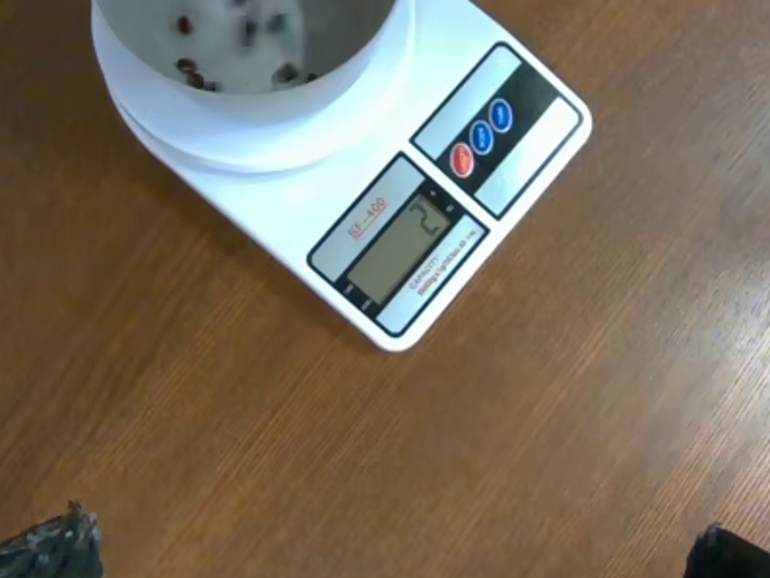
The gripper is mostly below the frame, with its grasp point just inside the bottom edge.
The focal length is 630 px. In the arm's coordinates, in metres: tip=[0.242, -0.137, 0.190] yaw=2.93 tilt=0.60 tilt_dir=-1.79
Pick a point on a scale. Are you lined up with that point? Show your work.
Scale: at (386, 181)
Where the gripper would land if it went straight down: (397, 468)
Gap right in the picture ≈ -0.006 m
Gap up in the picture ≈ 0.131 m
Picture right, in the arm's axes = (cos(yaw), sin(yaw)) = (cos(2.93), sin(2.93)) = (-0.978, 0.210)
Picture up, in the arm's axes = (-sin(yaw), cos(yaw)) = (-0.210, -0.978)
Move = gap right · picture right + gap up · picture up = -0.006 · (-0.978, 0.210) + 0.131 · (-0.210, -0.978) = (-0.022, -0.129) m
Target = tip + move = (0.242, -0.137) + (-0.022, -0.129) = (0.220, -0.266) m
Length of the move = √((-0.022)² + (-0.129)²) = 0.131 m
Lined up (within 0.02 m)? 0.131 ≥ 0.02, so no
